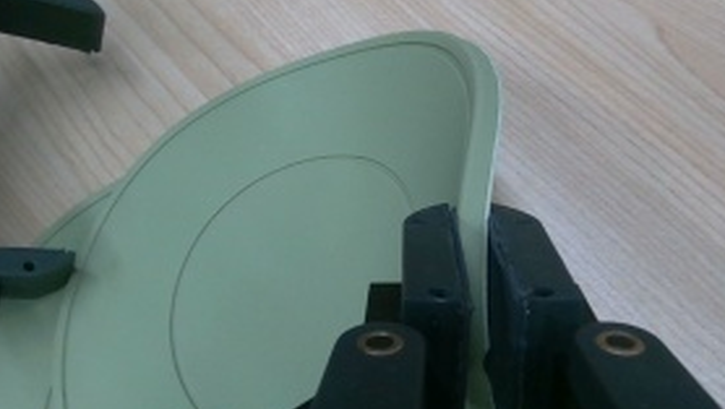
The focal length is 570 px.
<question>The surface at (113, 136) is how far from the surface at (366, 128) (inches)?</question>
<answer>About 4.3 in</answer>
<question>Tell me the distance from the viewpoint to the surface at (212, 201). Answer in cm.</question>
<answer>About 18.1 cm</answer>
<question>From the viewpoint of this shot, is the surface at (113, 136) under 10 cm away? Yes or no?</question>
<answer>No</answer>
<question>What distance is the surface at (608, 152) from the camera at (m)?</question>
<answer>About 0.167 m</answer>
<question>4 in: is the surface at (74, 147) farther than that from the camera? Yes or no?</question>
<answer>Yes</answer>
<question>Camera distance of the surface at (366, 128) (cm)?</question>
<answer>About 17.3 cm</answer>
